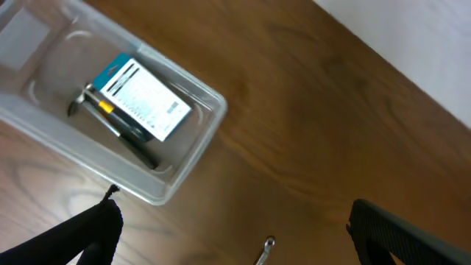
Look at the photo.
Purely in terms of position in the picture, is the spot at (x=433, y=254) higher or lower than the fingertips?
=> lower
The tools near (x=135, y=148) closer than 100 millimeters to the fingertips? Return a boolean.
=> false
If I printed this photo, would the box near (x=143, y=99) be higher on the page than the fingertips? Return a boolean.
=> true
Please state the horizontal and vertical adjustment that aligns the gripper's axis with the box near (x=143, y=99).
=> left: 153 millimeters and down: 47 millimeters
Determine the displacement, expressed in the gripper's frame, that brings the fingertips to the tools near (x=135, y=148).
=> left: 170 millimeters, down: 126 millimeters and forward: 289 millimeters
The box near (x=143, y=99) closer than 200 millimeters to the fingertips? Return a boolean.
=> false
